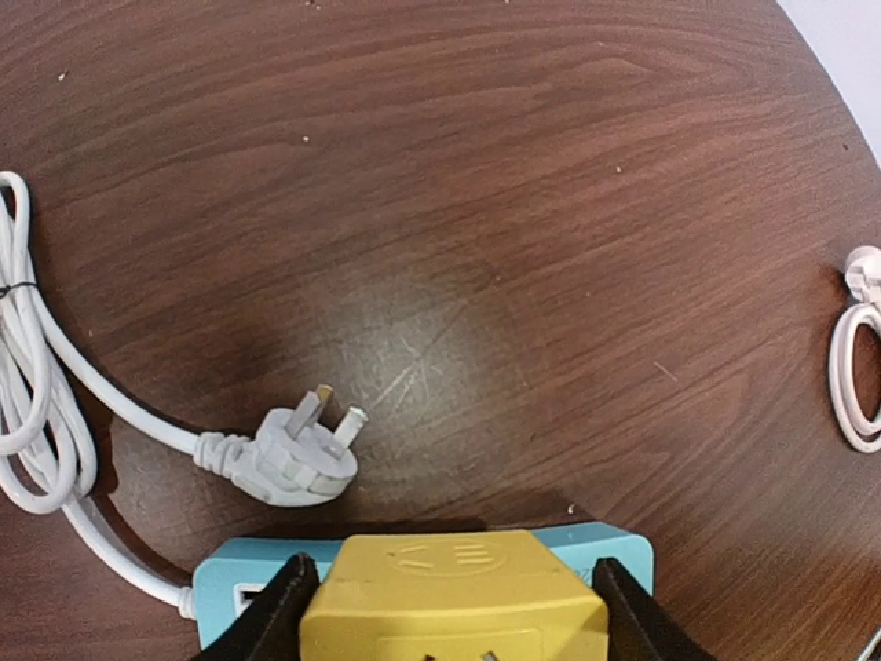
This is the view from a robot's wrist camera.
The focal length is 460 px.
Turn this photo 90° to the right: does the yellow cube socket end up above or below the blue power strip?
Below
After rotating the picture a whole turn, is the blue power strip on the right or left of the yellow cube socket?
Left
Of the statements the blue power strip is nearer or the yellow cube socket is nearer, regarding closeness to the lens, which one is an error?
The blue power strip is nearer
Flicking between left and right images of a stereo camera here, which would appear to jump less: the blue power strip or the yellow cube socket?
The blue power strip
